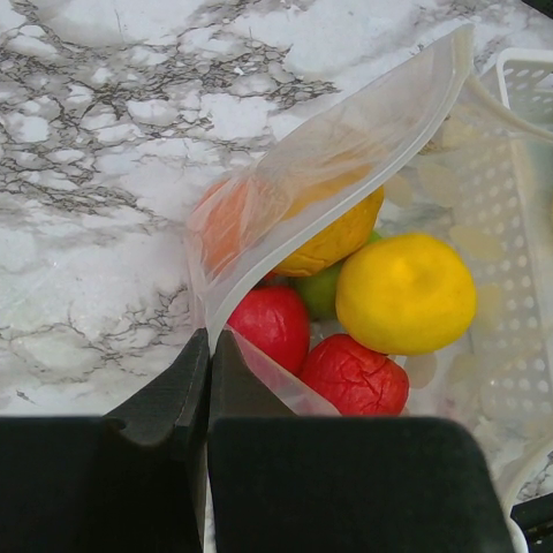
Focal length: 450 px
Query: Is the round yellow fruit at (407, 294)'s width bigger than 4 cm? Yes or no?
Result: yes
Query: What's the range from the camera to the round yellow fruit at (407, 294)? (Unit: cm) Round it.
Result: ~24 cm
